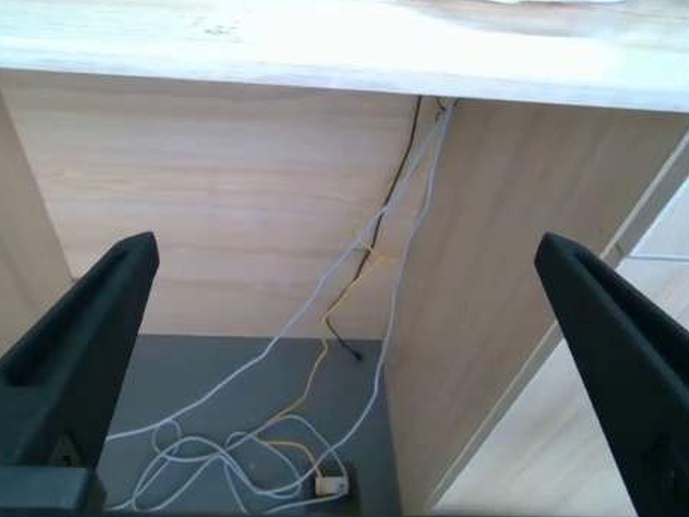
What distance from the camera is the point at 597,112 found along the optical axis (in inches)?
19.66

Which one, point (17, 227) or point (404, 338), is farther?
point (404, 338)

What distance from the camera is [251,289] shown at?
121.0 cm

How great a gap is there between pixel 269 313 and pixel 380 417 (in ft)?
1.210

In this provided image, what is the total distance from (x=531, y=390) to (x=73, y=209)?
90.1 centimetres

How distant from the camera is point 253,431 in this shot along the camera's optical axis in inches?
46.04

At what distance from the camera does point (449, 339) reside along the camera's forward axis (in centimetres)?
86.0

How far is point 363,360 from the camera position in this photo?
1.319 m

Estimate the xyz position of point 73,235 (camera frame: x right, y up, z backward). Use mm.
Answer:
(-576, 47, -1060)

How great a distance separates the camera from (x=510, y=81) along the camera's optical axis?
327mm

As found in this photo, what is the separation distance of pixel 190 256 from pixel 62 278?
0.278 meters

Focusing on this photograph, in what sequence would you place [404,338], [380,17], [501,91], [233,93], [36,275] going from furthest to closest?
[404,338], [36,275], [233,93], [380,17], [501,91]

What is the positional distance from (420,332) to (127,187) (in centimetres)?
64.1

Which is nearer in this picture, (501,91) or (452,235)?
(501,91)

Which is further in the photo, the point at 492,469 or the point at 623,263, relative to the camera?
the point at 492,469

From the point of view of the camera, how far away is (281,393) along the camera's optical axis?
1236 mm

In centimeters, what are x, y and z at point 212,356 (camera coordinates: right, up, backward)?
(-33.6, -25.3, -128.3)

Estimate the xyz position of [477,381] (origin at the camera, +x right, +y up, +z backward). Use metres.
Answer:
(0.187, -0.178, -0.739)

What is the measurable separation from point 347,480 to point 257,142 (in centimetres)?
74.2

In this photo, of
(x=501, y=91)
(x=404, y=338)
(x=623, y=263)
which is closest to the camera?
(x=501, y=91)

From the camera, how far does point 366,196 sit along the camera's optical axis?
1.032 meters

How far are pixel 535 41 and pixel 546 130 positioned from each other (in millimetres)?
238

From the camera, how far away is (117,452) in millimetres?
1106
